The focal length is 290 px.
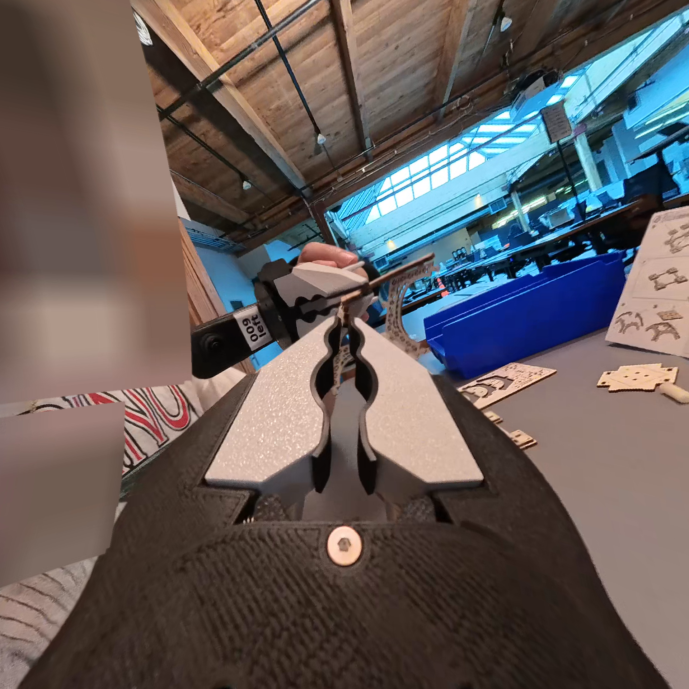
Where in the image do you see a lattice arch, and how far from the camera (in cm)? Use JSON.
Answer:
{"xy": [399, 317], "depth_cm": 17.7}

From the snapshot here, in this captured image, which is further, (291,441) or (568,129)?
(568,129)

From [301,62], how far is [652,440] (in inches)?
162.90

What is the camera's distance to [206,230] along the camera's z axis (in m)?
4.94

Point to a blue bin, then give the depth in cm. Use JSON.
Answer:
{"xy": [522, 317], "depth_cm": 45.6}

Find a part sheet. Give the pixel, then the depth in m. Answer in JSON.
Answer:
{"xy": [507, 384], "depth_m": 0.408}

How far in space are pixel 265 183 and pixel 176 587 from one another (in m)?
5.53

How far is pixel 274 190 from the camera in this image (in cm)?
498.3

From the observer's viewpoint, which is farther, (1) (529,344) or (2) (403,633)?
(1) (529,344)

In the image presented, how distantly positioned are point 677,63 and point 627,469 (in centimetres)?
820.6

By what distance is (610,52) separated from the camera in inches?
170.12

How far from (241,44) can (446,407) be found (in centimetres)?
377.7

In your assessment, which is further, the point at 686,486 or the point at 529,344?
the point at 529,344

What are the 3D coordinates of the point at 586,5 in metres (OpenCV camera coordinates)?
(3.311, -4.638, 3.960)

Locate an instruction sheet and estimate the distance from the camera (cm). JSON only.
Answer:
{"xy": [656, 283], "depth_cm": 34.2}

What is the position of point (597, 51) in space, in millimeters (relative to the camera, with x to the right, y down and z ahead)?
(3752, -4347, 4284)

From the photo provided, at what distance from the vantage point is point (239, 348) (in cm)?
26.8

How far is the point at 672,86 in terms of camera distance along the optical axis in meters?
4.71

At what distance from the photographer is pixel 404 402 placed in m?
0.08

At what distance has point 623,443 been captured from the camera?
0.23 metres

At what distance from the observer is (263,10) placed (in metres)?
2.34
